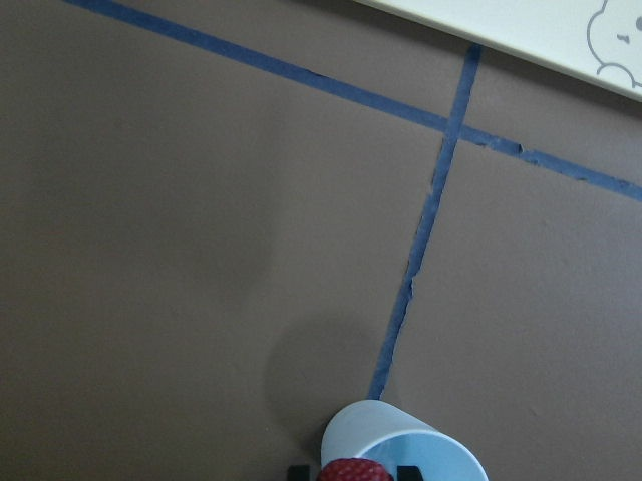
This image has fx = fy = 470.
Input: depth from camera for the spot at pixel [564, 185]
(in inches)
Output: It's roughly 12.4 in from the lens.
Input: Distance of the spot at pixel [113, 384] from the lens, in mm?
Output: Roughly 270 mm.
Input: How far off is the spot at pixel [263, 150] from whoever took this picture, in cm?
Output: The depth is 28.8 cm.
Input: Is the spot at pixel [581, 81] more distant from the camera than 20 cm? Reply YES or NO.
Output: YES
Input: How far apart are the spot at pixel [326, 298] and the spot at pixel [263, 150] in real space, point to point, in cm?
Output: It comes to 9.9 cm.
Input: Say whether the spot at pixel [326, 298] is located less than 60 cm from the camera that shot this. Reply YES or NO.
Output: YES
